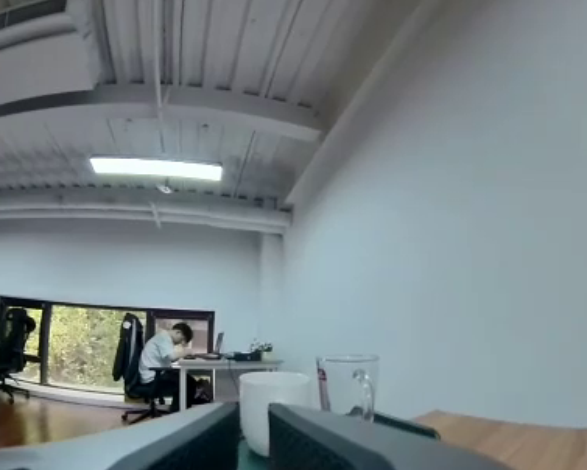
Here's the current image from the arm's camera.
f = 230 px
Quick one: depth of the spot at pixel (x=239, y=336), in m?
About 2.94 meters
What distance separates the spot at pixel (x=430, y=277) from the camera, in m?
About 1.05 meters
How much distance lies between the spot at pixel (x=270, y=165) and the spot at pixel (x=105, y=209), point to point, in m?
About 2.12 meters
Camera distance of the spot at pixel (x=105, y=209), in m?
About 2.40 meters
Which is nearer to the camera, would you say: the spot at pixel (x=142, y=218) or the spot at pixel (x=442, y=332)?
The spot at pixel (x=442, y=332)
What distance separates the spot at pixel (x=77, y=109) from the camera, in m?
About 1.43 meters
Say the depth of the spot at pixel (x=270, y=165). (in m)
About 2.91 meters
How far are the spot at pixel (x=442, y=332) and the spot at pixel (x=77, y=109) from each other, in m?
About 2.89 meters
